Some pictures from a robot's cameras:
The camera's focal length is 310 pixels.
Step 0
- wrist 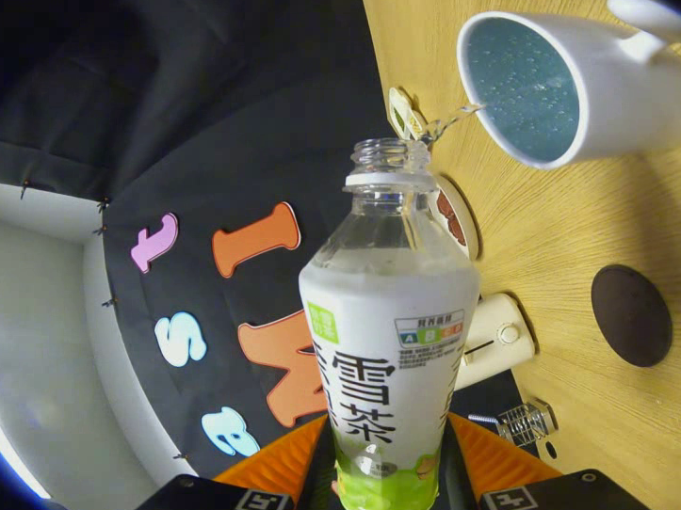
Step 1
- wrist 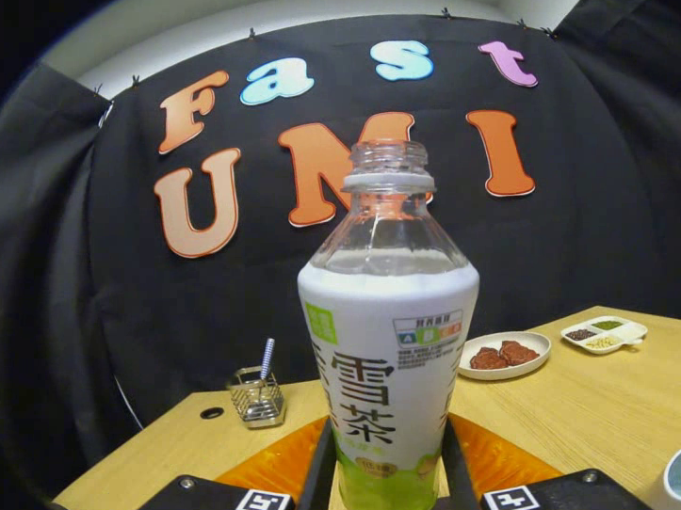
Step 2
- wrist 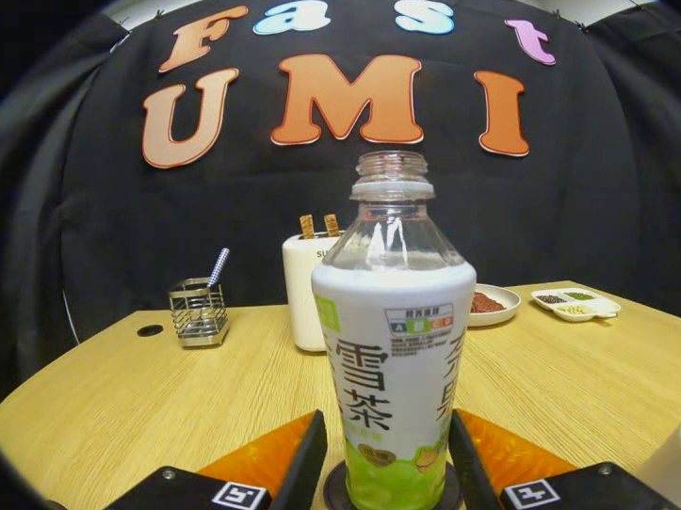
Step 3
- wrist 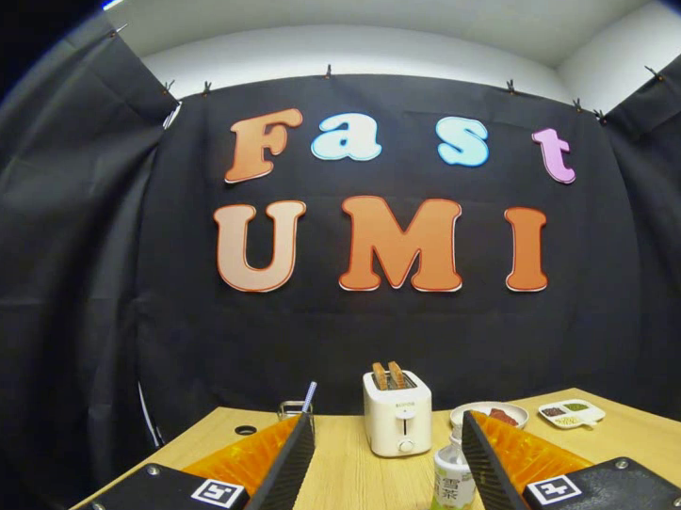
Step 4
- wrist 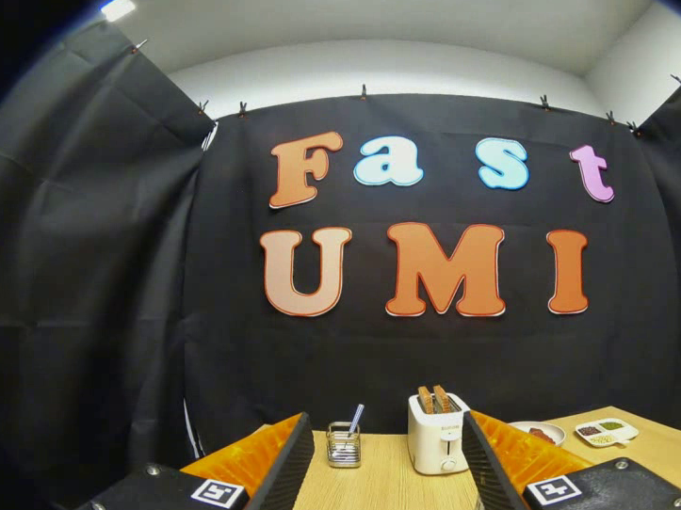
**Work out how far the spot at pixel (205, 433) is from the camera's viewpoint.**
78.8 centimeters.

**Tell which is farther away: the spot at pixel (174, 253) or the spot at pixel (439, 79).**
The spot at pixel (439, 79).

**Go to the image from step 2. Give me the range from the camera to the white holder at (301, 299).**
36.6 centimeters.

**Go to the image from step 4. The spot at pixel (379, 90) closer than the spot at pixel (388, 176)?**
Nope.

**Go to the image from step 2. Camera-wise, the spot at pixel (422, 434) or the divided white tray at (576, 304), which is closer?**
The spot at pixel (422, 434).

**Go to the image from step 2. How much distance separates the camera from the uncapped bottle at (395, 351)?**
8.9 centimeters.

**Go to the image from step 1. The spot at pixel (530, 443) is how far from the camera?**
22.5 centimeters.

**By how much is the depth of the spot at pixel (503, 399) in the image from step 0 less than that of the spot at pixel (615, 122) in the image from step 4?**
32.2 centimeters.

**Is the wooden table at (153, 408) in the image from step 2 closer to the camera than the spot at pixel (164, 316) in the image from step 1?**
Yep.

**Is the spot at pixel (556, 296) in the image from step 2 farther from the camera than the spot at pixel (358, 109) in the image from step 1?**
Nope.

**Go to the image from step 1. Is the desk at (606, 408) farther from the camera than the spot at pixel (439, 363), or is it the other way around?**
The desk at (606, 408).

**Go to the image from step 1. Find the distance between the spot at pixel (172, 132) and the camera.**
79.1 centimeters.

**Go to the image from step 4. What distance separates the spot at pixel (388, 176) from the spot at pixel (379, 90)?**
65.9 centimeters.

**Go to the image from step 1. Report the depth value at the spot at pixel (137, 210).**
76.8 centimeters.

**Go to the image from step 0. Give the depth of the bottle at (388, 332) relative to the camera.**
7.9 centimeters.

